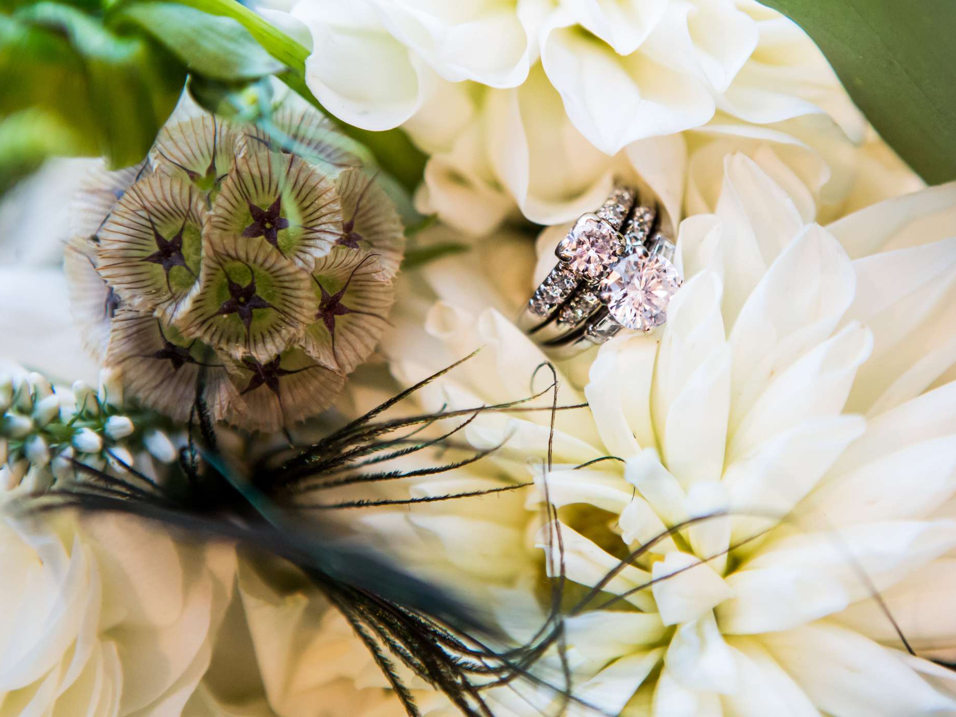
viewer distance to the dried scabiosa pod (centimeters): 12
depth of the spot at [156, 23] (centimeters): 12
distance camera to the spot at [203, 390] (centimeters): 12
